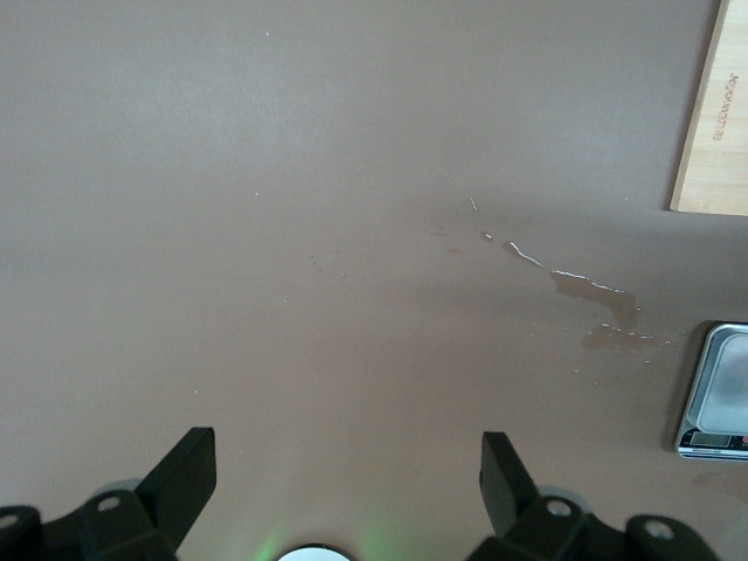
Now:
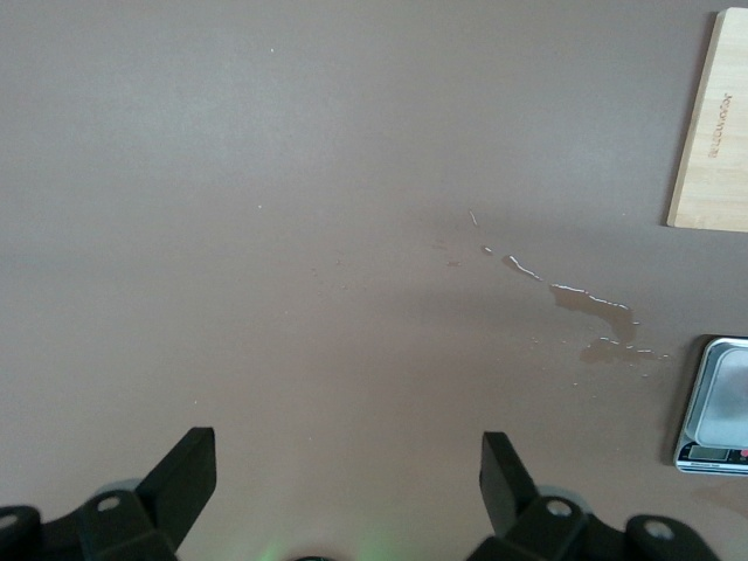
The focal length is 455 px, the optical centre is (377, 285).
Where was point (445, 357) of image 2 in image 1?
[446, 344]
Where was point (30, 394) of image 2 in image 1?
[31, 384]
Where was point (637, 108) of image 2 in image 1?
[640, 89]
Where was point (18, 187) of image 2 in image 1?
[12, 176]
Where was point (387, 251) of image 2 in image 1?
[386, 238]
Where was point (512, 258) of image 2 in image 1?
[513, 245]
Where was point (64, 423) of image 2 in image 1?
[65, 413]
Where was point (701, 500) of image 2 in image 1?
[703, 486]
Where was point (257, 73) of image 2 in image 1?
[252, 57]
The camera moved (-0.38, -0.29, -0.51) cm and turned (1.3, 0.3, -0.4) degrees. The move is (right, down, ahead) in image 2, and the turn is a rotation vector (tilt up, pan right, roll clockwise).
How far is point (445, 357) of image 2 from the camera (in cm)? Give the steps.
Match in image 1: (446, 344)
Lens distortion: small
With the camera's turn undone = (446, 344) rotated by (-1.3, -0.3, 0.4) degrees = (443, 355)
Shift in x = 443 - 445 = -2 px, too small to triangulate
Depth ≈ 61.0 cm
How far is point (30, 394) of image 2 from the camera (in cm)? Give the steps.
Match in image 1: (31, 384)
Lens distortion: small
With the camera's turn undone = (31, 384) rotated by (-1.3, -0.3, 0.4) degrees = (25, 393)
Shift in x = 25 - 30 = -5 px, too small to triangulate
Depth ≈ 61.7 cm
